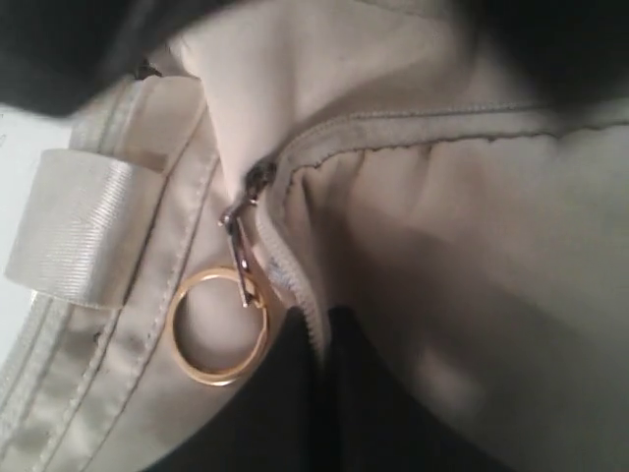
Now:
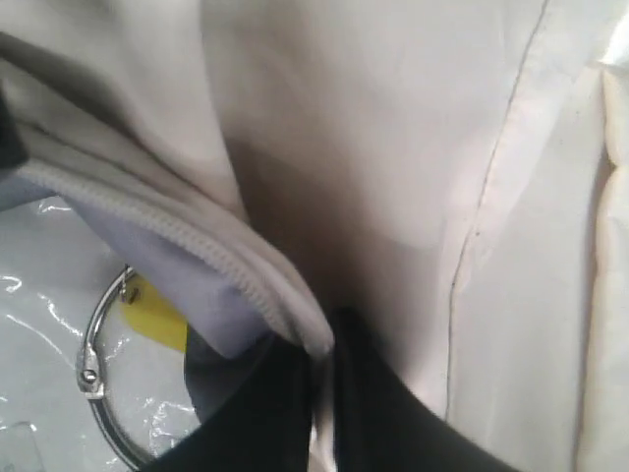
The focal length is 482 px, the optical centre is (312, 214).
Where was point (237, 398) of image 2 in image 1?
on the gripper
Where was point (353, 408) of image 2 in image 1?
on the gripper
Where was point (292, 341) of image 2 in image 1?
on the gripper
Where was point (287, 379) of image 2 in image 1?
on the gripper
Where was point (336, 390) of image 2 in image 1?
on the gripper
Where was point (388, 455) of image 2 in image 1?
on the gripper
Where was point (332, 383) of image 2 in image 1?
on the gripper
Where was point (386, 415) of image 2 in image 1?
on the gripper
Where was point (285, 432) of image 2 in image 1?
on the gripper
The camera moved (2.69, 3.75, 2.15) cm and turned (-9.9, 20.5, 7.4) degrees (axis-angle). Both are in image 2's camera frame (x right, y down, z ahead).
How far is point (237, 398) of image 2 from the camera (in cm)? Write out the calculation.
Same point in image 1: it moves with the camera, so can't triangulate
Depth by eye: about 7.8 cm
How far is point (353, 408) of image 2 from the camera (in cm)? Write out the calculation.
Same point in image 1: it moves with the camera, so can't triangulate
Depth by eye: about 7.5 cm
